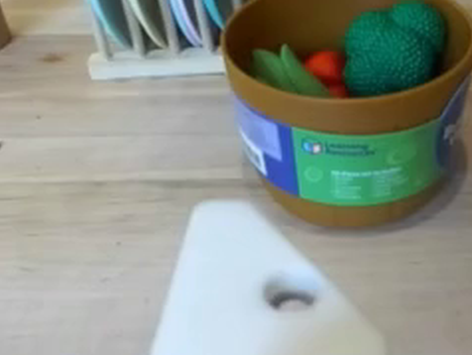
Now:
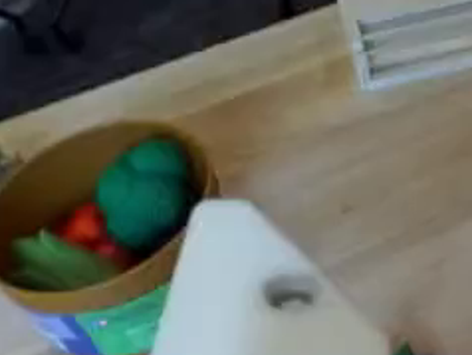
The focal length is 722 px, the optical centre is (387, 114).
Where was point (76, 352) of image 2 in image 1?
[272, 178]
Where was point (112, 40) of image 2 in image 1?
hidden
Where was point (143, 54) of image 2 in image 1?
hidden
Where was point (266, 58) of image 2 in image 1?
out of view
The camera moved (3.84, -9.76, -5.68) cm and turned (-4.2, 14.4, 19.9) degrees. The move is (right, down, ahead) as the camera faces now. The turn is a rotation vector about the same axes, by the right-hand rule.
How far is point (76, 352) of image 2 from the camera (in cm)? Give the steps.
Same point in image 1: (272, 178)
Lens distortion: small
With the camera's turn undone = (272, 178) rotated by (4.2, -14.4, -19.9) degrees = (101, 199)
Disparity in y = 199 - 352 = -153 px
Pixels from centre = 199 - 114 = 85 px
Depth = (focal length * move down - pixels from centre * move ahead) / disparity = (722 * (-9.76) - 85 * (-5.68)) / (-153) = (-7046.72 - (-482.8)) / (-153) = -6563.92 / (-153) = 42.9 cm
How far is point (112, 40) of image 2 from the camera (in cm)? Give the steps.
Same point in image 1: hidden, so can't triangulate
Depth: about 238.4 cm
